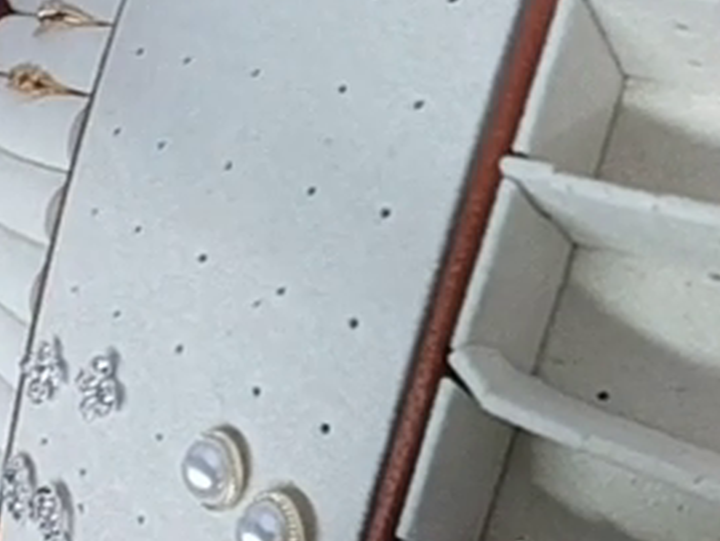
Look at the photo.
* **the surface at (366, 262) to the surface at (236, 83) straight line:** 40 millimetres.
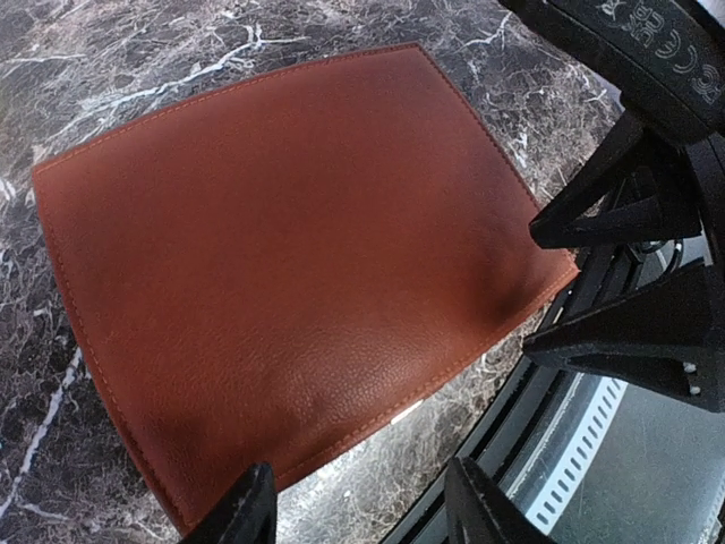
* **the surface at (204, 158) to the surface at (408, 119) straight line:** 102 millimetres.
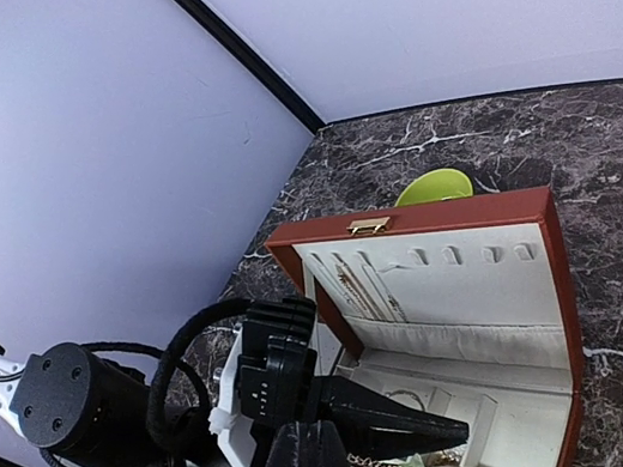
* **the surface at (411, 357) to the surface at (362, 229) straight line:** 170 millimetres.
